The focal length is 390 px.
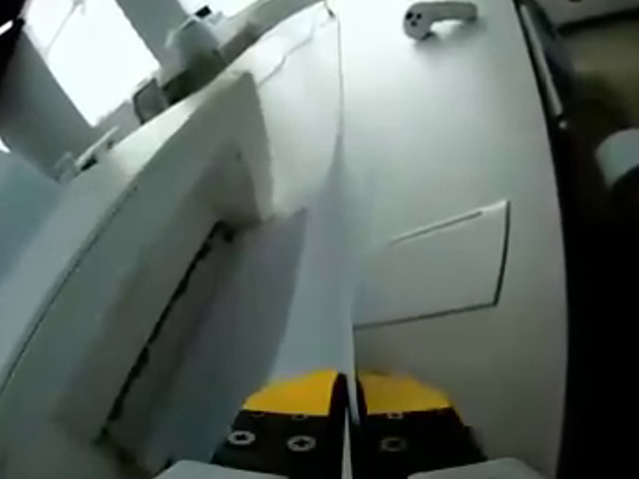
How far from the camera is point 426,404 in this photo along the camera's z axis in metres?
0.09

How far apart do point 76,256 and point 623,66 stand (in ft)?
7.03

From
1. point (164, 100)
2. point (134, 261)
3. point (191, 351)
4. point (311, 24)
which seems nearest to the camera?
point (134, 261)

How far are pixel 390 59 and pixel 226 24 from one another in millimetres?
2130

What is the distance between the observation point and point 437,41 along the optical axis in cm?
51.9

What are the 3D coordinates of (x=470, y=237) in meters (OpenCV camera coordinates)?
(0.073, 0.000, 0.178)

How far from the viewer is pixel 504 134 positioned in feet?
0.97

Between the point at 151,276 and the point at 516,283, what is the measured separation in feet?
0.85

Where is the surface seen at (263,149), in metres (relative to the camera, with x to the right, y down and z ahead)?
(-0.052, -0.081, 0.345)

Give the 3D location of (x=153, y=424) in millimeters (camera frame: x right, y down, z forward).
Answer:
(-126, 144, 252)

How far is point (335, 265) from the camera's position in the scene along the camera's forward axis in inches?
11.41

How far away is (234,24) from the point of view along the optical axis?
2.26 metres

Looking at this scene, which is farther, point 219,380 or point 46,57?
point 46,57

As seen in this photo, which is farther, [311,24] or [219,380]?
[311,24]

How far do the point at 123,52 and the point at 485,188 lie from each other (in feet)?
12.23

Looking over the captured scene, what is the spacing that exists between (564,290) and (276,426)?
17.4 cm

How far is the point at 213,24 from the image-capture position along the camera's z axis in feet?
7.04

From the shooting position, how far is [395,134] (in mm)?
388

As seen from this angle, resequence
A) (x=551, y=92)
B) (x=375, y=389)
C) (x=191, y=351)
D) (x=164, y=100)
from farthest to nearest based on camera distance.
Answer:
(x=164, y=100) > (x=551, y=92) > (x=191, y=351) > (x=375, y=389)

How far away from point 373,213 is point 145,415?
25.0cm

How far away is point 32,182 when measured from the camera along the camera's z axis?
407 millimetres

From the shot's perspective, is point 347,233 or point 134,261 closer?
point 134,261

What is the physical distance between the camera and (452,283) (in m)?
0.17
